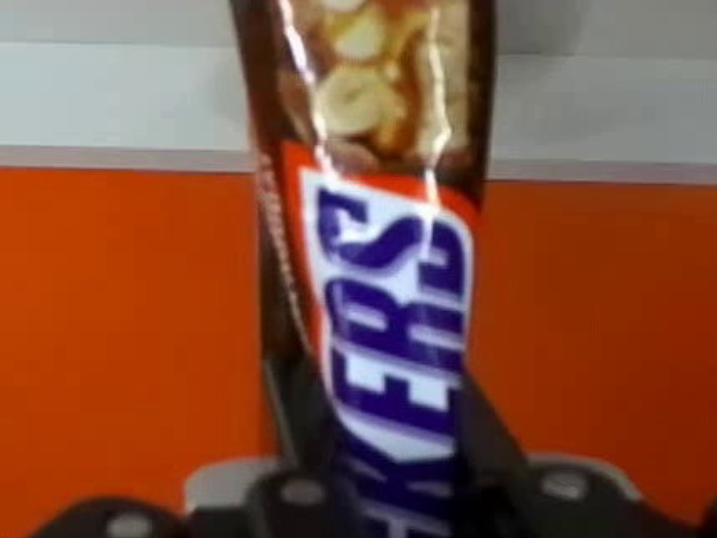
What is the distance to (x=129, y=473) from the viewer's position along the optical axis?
58.7 cm

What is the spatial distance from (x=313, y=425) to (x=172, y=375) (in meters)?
0.50

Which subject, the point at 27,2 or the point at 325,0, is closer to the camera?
the point at 325,0

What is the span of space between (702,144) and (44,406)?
0.44m

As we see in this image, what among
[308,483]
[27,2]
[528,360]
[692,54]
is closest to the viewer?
[308,483]

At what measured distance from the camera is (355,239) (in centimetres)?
14.0

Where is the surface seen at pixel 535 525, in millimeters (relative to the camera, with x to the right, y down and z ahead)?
(17, 25, 125)

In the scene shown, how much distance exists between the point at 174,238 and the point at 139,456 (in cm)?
15.6

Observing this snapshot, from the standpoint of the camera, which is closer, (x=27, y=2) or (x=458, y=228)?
(x=458, y=228)

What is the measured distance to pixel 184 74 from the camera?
2.580 feet

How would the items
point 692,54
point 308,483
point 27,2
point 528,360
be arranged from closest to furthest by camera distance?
point 308,483, point 528,360, point 27,2, point 692,54

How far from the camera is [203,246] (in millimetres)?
704

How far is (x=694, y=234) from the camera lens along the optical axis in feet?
2.51

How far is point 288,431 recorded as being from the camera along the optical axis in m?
0.15

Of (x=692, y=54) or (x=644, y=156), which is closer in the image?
(x=644, y=156)

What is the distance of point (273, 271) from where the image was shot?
5.96 inches

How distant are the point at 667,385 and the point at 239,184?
26.5 cm

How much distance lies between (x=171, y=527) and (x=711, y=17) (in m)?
0.77

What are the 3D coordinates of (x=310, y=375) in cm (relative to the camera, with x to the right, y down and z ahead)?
(-0.6, 1.4, 15.6)

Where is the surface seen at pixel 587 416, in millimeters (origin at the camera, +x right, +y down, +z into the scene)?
(115, 77, 660)

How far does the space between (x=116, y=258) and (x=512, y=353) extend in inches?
8.84

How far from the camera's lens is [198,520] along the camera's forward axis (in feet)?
0.43

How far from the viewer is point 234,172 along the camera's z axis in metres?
0.75
